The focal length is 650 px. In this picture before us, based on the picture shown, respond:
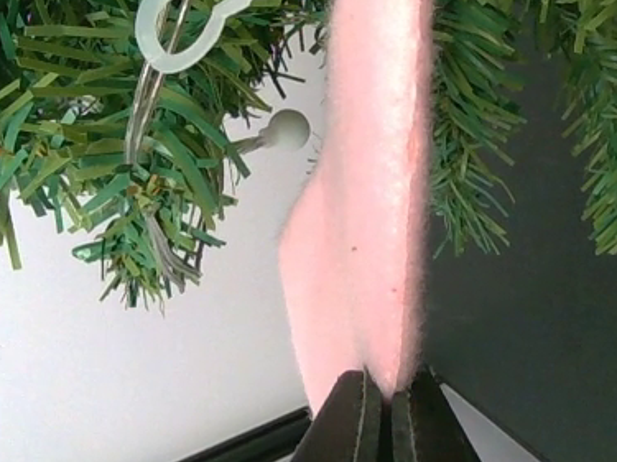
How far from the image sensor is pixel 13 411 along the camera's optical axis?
1.992 ft

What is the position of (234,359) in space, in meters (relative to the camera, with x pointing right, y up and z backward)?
(-0.073, -0.129, -0.679)

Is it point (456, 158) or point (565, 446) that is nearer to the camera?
point (456, 158)

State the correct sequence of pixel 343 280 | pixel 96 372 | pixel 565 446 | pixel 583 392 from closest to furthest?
pixel 343 280 → pixel 583 392 → pixel 565 446 → pixel 96 372

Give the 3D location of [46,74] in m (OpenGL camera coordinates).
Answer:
(-0.046, 0.028, -0.117)

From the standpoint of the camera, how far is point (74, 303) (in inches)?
23.69

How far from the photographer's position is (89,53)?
0.12m

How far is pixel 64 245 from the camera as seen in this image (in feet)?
1.92

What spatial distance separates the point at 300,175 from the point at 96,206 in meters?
0.52

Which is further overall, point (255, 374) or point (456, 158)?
point (255, 374)

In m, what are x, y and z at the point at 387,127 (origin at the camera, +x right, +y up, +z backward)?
(0.010, 0.013, -0.082)

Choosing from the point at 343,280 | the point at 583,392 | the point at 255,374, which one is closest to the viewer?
the point at 343,280

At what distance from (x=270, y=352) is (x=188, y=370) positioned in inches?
3.33

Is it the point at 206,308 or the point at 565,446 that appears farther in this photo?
the point at 206,308

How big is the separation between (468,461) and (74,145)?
9.1 cm

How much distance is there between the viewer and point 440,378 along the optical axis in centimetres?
68.5

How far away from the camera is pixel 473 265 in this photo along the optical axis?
1.793 ft

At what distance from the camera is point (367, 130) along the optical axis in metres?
0.09

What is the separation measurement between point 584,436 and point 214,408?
37.0cm

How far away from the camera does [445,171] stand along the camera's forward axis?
0.23 m

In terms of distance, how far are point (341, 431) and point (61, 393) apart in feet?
1.98

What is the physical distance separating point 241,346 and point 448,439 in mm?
622

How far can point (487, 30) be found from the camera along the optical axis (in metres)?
0.19
